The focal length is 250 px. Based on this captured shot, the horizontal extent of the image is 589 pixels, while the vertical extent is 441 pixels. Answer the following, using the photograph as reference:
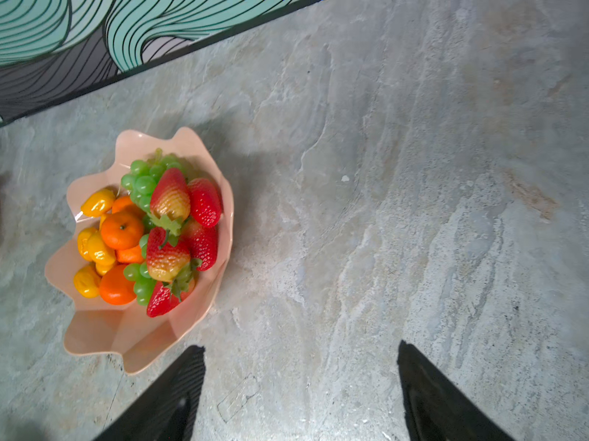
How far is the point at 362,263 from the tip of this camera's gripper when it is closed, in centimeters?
18.0

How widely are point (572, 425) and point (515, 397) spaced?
0.04 metres

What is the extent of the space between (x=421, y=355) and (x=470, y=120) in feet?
0.87

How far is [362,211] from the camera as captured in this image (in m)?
0.27

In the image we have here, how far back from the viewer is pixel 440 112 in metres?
0.27

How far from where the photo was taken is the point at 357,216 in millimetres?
272

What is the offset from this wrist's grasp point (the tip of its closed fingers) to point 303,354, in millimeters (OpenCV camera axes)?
(9, 80, 164)

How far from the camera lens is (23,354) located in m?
0.37

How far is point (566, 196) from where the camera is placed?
0.730 feet

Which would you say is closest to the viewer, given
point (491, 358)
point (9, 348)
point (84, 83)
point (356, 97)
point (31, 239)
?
point (491, 358)

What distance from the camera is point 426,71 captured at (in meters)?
0.28

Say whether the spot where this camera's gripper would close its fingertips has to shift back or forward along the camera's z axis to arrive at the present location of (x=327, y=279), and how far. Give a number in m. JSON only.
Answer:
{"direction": "forward", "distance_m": 0.172}

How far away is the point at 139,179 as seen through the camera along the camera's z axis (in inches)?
11.08

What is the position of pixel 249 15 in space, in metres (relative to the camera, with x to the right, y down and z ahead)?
(-0.071, -0.302, 0.388)

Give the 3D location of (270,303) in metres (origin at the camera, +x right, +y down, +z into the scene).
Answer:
(-0.027, 0.087, 0.280)

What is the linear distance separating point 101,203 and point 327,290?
30.0 cm

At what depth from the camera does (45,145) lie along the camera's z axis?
458 mm

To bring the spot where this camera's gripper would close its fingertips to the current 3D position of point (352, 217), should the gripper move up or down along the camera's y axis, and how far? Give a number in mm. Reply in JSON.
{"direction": "up", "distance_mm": 53}

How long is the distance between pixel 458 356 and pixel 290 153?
260 millimetres

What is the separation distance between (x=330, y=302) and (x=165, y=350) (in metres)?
0.17

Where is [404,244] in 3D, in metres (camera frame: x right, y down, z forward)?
(0.112, 0.023, 0.254)

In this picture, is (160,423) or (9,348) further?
(9,348)

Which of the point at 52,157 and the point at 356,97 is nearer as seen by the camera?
the point at 356,97

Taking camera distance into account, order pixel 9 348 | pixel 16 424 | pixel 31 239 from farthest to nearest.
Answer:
pixel 31 239, pixel 9 348, pixel 16 424

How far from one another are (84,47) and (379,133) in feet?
1.66

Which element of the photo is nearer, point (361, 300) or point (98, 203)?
point (361, 300)

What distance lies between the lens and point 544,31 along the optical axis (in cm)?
25.6
